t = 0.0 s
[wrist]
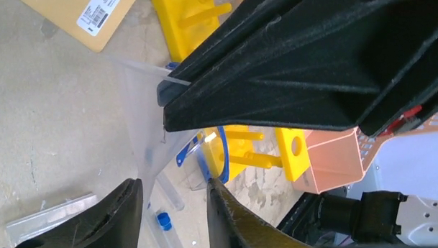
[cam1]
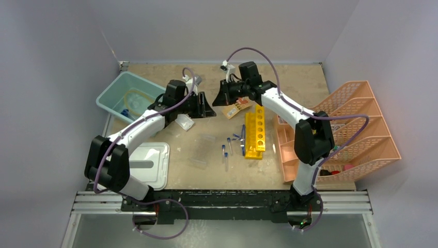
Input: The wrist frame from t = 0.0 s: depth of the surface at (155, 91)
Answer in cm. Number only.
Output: 12.5
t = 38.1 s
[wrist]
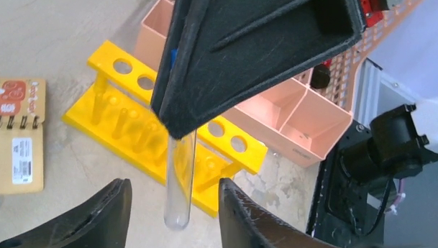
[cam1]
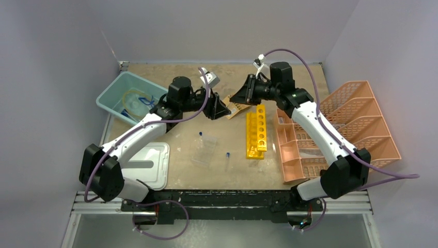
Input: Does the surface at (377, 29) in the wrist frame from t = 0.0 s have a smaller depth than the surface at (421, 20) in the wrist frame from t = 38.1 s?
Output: yes
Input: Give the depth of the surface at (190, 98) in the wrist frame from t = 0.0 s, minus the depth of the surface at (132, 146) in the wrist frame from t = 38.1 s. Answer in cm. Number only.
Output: -27.3
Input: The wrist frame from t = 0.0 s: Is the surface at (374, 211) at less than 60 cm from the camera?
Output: yes
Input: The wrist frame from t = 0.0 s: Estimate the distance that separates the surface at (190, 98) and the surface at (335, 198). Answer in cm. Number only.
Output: 51.4
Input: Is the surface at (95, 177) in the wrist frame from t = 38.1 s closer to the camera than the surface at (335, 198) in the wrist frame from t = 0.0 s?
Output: yes
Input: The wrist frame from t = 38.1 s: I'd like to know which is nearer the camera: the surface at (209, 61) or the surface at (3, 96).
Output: surface at (209, 61)
